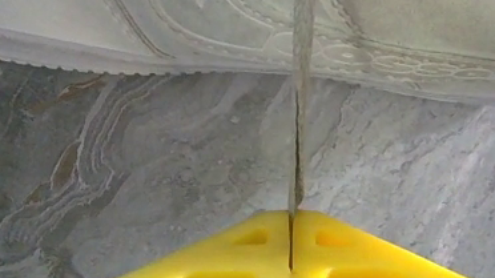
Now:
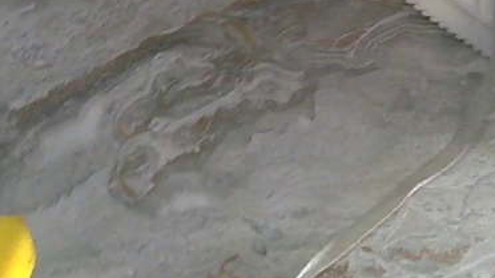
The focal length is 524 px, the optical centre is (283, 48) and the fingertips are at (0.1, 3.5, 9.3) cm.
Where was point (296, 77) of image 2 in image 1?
[36, 262]
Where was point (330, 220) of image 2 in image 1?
out of view
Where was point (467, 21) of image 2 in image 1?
[174, 68]
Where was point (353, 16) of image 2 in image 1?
[50, 135]
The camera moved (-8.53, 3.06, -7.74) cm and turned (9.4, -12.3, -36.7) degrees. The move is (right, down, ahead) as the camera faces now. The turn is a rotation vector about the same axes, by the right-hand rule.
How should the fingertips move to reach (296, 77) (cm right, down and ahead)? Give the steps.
Match in image 1: (36, 262)
Lens distortion: small
With the camera's turn undone = (36, 262) rotated by (-9.4, 12.3, 36.7) degrees = (48, 183)
Shift in x = 48 − 296 = -248 px
Pixels from centre = 48 − 283 = -235 px
Depth = (focal length × move right − pixels from centre × move ahead) / shift = (524 × (-8.53) − (-235) × (-7.74)) / (-248) = (-4469.72 − 1818.9) / (-248) = -6288.62 / (-248) = 25.4 cm
Right of the camera = (x − centre x) × depth / focal length = (296 − 283) × 25.4 / 524 = 0.6 cm
Down from the camera = (y − centre y) × depth / focal length = (77 − 48) × 25.4 / 524 = 1.4 cm
From the fingertips = (right, down, depth) − fingertips = (0.6, 1.4, 25.4) − (0.1, 3.5, 9.3) = (0.5, -2.1, 16.1) cm
Between the fingers? no
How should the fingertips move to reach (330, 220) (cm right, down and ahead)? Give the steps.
Match in image 1: out of view, so can't triangulate
Depth by eye ≈ 23.6 cm
Right of the camera = (x − centre x) × depth / focal length = (330 − 283) × 23.6 / 524 = 2.1 cm
Down from the camera = (y − centre y) × depth / focal length = (220 − 48) × 23.6 / 524 = 7.7 cm
From the fingertips = (right, down, depth) − fingertips = (2.1, 7.7, 23.6) − (0.1, 3.5, 9.3) = (2.0, 4.2, 14.3) cm
Between the fingers? no
